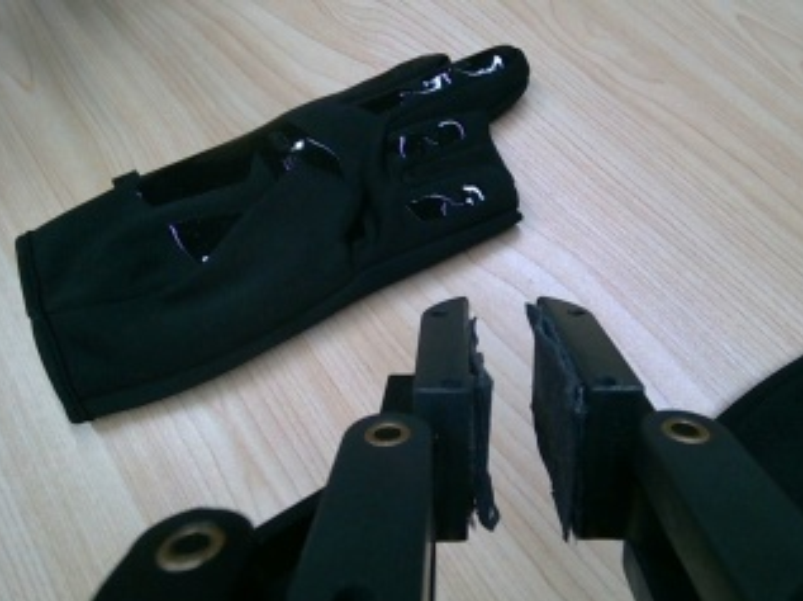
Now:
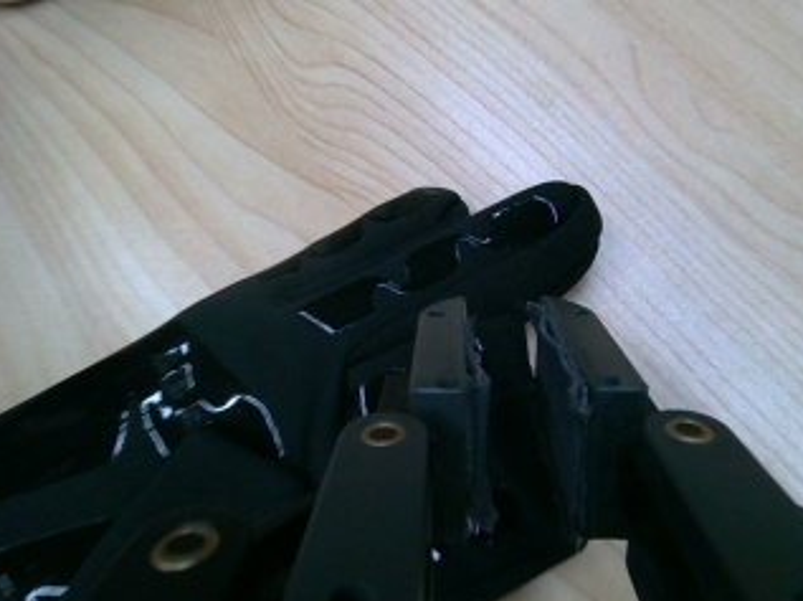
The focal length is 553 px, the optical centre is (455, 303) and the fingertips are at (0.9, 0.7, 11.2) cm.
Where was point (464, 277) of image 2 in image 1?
[452, 90]
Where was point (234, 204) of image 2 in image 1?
[305, 69]
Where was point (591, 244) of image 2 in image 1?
[523, 77]
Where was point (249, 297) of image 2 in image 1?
[325, 104]
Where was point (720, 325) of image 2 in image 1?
[599, 132]
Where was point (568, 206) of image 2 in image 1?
[510, 59]
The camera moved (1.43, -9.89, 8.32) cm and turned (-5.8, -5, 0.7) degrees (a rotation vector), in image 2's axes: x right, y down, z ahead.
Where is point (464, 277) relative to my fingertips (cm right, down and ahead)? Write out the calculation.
Same point in image 1: (452, 90)
Lens distortion: small
With the camera's turn undone = (452, 90) rotated by (5.8, 5, -0.7) degrees = (498, 22)
Shift in y = 22 − 277 = -255 px
Pixels from centre = 22 − 303 = -281 px
Depth = (focal length × move down − pixels from centre × move ahead) ÷ shift = (553 × (-9.89) − (-281) × 8.32) ÷ (-255) = (-5469.17 − (-2337.92)) ÷ (-255) = -3131.25 ÷ (-255) = 12.3 cm
Right of the camera = (x − centre x) × depth ÷ focal length = (464 − 455) × 12.3 ÷ 553 = 0.2 cm
Down from the camera = (y − centre y) × depth ÷ focal length = (277 − 303) × 12.3 ÷ 553 = -0.6 cm
From the fingertips = (right, down, depth) − fingertips = (0.2, -0.6, 12.3) − (0.9, 0.7, 11.2) = (-0.7, -1.3, 1.1) cm
Would closing now pinch that exact spot? maybe
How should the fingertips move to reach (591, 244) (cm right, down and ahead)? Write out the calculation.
Same point in image 1: (523, 77)
Lens distortion: small
With the camera's turn undone = (523, 77) rotated by (5.8, 5, -0.7) degrees = (574, 3)
Shift in y = 3 − 244 = -241 px
Pixels from centre = 3 − 303 = -300 px
Depth = (focal length × move down − pixels from centre × move ahead) ÷ shift = (553 × (-9.89) − (-300) × 8.32) ÷ (-241) = (-5469.17 − (-2496)) ÷ (-241) = -2973.17 ÷ (-241) = 12.3 cm
Right of the camera = (x − centre x) × depth ÷ focal length = (591 − 455) × 12.3 ÷ 553 = 3.0 cm
Down from the camera = (y − centre y) × depth ÷ focal length = (244 − 303) × 12.3 ÷ 553 = -1.3 cm
From the fingertips = (right, down, depth) − fingertips = (3.0, -1.3, 12.3) − (0.9, 0.7, 11.2) = (2.1, -2.0, 1.1) cm
Would closing now pinch that exact spot? no
